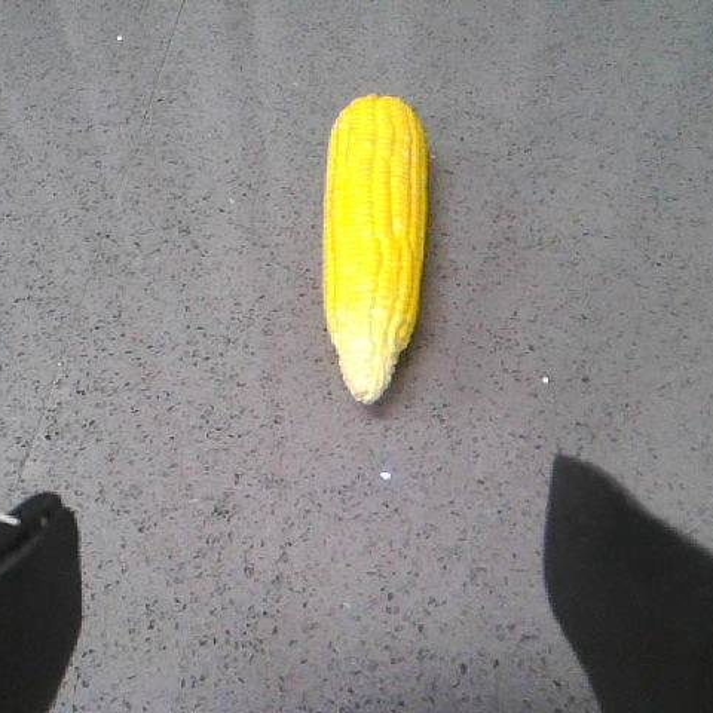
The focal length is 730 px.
How much further along its pointing direction must the tool tip go to reach the level of the corn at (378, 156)? Give it in mm.
around 264 mm
Lateral offset direction of the corn relative to the TCP: left or right?
right
